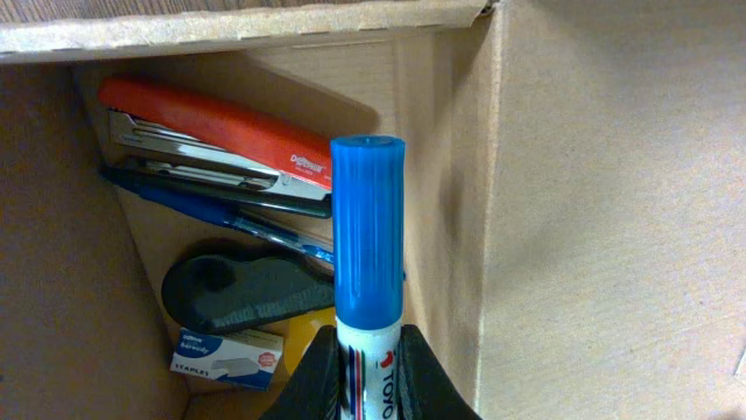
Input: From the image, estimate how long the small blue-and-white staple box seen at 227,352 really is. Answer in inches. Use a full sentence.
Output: Physically, the small blue-and-white staple box seen at 227,352 is about 2.0 inches in length.
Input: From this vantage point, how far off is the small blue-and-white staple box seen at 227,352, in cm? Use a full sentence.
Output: From the viewpoint of this photo, the small blue-and-white staple box seen at 227,352 is 19.3 centimeters away.
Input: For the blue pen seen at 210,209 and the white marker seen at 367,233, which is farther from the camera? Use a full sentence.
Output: When the blue pen seen at 210,209 and the white marker seen at 367,233 are compared by camera distance, the farther is the blue pen.
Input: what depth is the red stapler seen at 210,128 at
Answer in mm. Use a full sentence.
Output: The camera sees the red stapler seen at 210,128 at a depth of 146 millimeters.
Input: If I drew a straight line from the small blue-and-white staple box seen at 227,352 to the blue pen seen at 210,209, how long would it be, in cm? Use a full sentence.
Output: The distance separating the small blue-and-white staple box seen at 227,352 and the blue pen seen at 210,209 is roughly 7.7 centimeters.
